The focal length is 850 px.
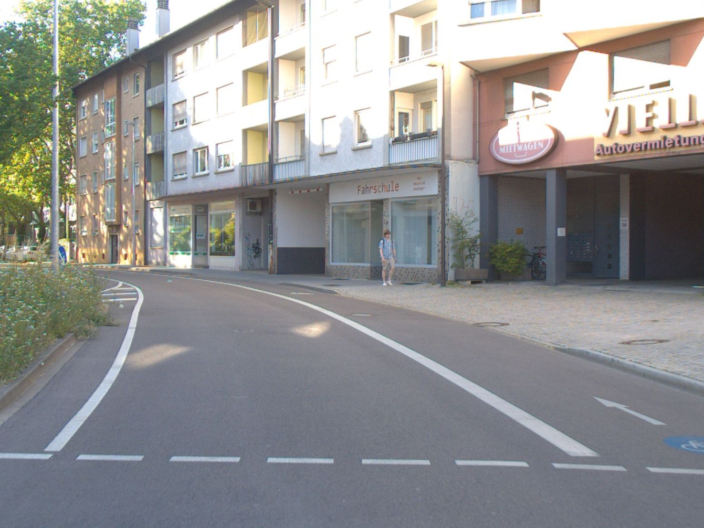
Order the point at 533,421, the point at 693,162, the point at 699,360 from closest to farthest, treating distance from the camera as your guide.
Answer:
the point at 533,421 → the point at 699,360 → the point at 693,162

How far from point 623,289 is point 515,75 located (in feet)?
26.9

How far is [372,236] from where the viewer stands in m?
33.0

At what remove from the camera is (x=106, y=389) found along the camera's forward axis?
31.0ft

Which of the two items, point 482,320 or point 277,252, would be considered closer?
point 482,320

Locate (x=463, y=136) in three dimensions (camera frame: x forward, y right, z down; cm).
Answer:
(2939, 388, -421)

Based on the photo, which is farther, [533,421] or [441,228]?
[441,228]

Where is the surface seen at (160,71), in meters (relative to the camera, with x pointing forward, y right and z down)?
(53.35, -12.13, -11.62)

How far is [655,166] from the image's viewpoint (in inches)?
1066

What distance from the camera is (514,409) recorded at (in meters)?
9.19

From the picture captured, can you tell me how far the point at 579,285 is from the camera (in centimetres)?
2556

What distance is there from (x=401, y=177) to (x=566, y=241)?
690 centimetres

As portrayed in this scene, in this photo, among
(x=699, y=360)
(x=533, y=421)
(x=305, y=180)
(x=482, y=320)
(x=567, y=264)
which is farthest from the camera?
(x=305, y=180)

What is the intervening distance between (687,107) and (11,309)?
1790 centimetres

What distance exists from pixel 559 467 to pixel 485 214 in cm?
2306

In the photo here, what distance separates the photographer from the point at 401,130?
31.7 meters

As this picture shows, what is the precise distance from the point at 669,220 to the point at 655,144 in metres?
7.17

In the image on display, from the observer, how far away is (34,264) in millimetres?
15452

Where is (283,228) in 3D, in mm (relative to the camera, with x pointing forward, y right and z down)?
(39275, -3171, -1561)

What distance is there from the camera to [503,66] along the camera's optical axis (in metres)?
28.5

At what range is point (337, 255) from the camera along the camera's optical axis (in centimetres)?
3545

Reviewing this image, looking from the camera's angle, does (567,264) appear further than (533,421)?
Yes

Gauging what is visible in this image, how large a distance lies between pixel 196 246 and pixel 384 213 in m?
18.6
